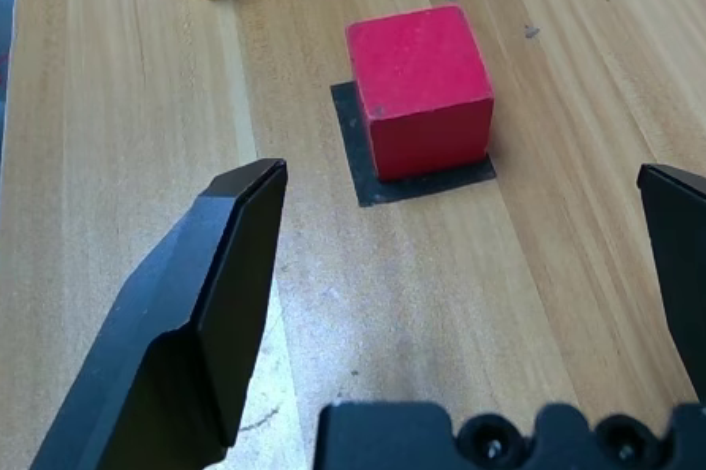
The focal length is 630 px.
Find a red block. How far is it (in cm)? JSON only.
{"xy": [421, 78], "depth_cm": 19.2}
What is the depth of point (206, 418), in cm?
8.7
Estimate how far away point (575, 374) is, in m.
0.184
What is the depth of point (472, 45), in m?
0.198
